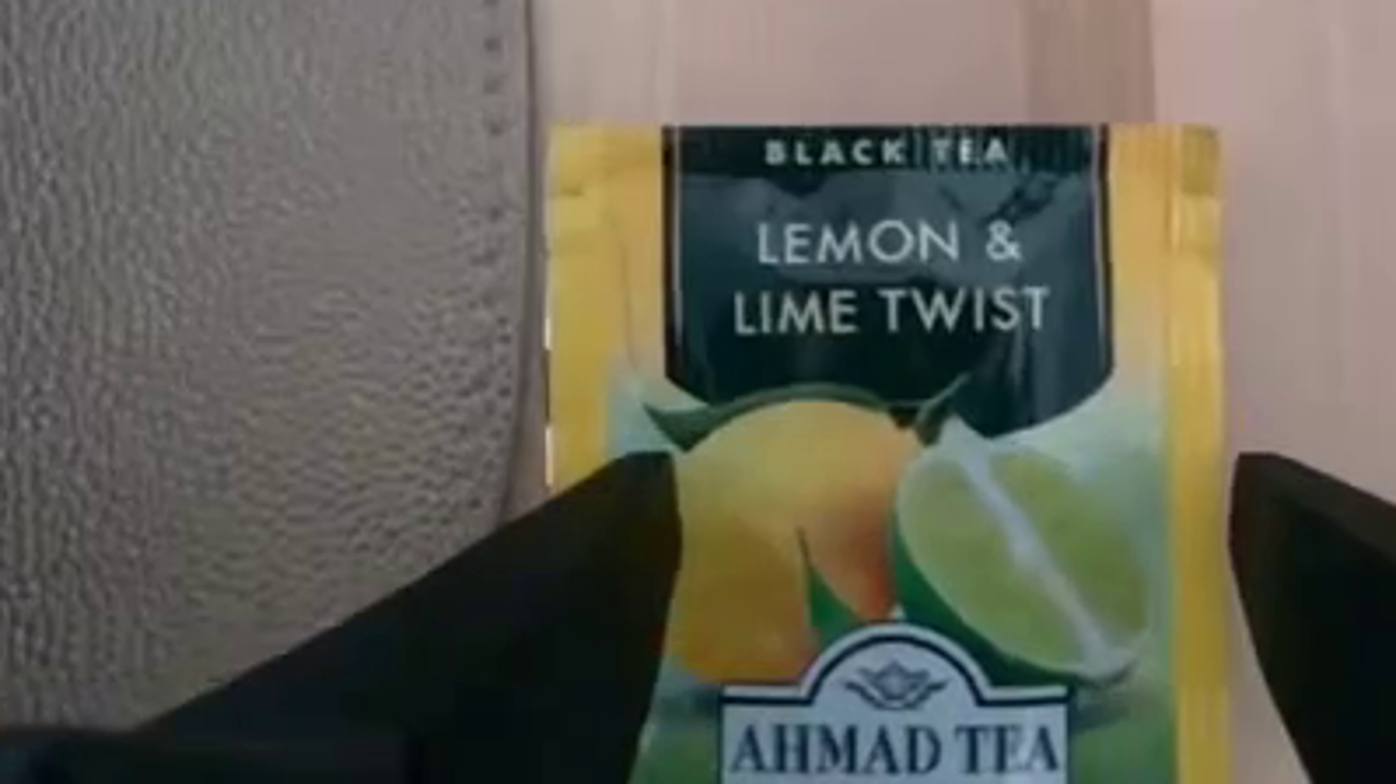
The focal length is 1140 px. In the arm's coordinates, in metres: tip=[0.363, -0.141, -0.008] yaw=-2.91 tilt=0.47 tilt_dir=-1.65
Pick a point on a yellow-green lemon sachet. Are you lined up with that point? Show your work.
Yellow-green lemon sachet: at (893, 526)
Where the gripper would land: (960, 512)
Offset right in the image ≈ -0.008 m
Offset up in the image ≈ -0.001 m
Image right, in the arm's axes = (cos(yaw), sin(yaw)) = (cos(-2.91), sin(-2.91)) = (-0.973, -0.230)
Image up, in the arm's axes = (-sin(yaw), cos(yaw)) = (0.230, -0.973)
Move = offset right × image right + offset up × image up = -0.008 × (-0.973, -0.230) + (-0.001) × (0.230, -0.973) = (0.008, 0.003) m
Target = tip + move = (0.363, -0.141) + (0.008, 0.003) = (0.371, -0.138) m
Distance to move = √(0.008² + 0.003²) = 0.009 m
Lined up (within 0.02 m)? 0.009 < 0.02, so yes
